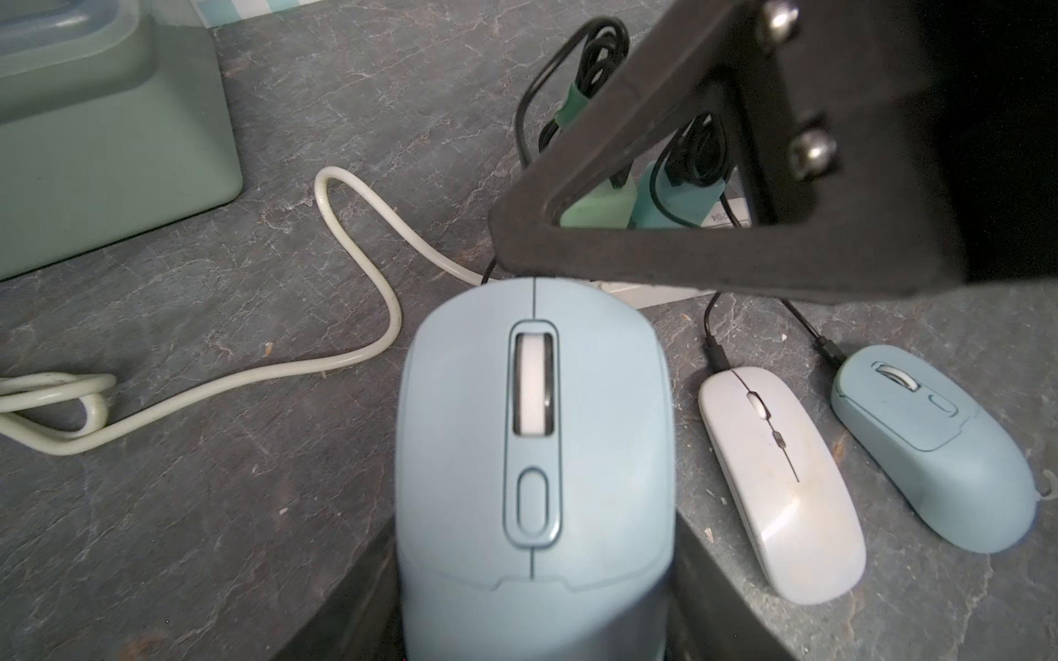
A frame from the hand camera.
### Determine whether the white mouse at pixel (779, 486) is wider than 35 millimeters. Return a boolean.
true

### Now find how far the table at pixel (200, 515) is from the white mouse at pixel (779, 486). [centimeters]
29.3 centimeters

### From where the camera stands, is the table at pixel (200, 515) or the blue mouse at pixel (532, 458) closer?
the blue mouse

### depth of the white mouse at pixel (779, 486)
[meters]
0.184 meters

